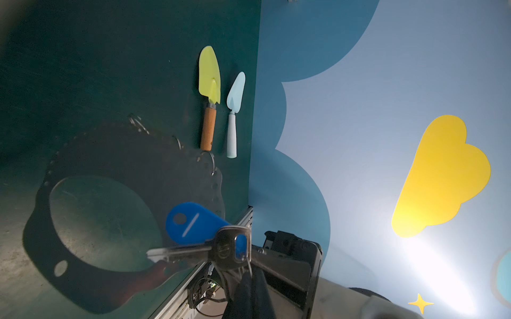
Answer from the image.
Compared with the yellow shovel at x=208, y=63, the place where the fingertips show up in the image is lower.
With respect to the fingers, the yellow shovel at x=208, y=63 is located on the left.
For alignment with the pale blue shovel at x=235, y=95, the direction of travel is left.
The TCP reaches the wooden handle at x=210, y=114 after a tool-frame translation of 3.0 inches left, 1.3 inches up and 12.0 inches forward.
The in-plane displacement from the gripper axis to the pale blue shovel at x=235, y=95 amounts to 1.4 inches left and 2.2 inches up.
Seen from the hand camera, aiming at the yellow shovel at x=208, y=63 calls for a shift up.
